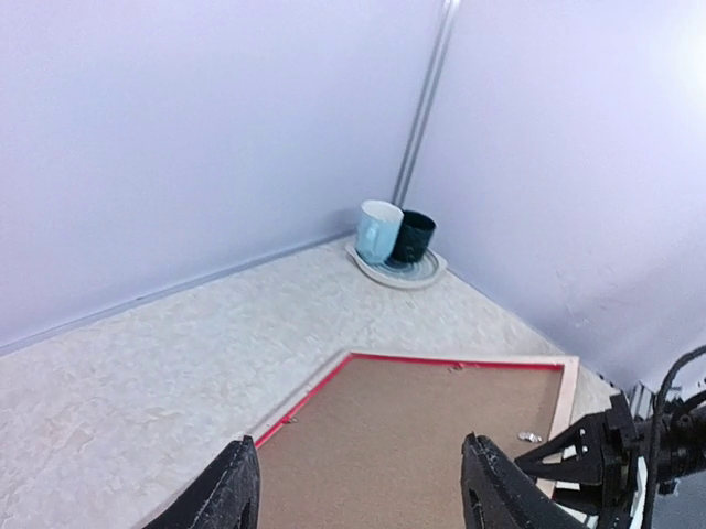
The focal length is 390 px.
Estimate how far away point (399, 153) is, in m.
0.907
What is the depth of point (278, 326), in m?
0.611
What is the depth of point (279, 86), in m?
0.584
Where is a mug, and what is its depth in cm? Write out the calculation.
Position in the image: (381, 217)
Edges: (373, 263), (383, 201)
Apparent size = sqrt((383 - 373)^2 + (263 - 201)^2) = 63 px
True size: about 12.6 cm
Distance = focal length * true size / apparent size = 390 * 12.6 / 63 = 78.0 cm
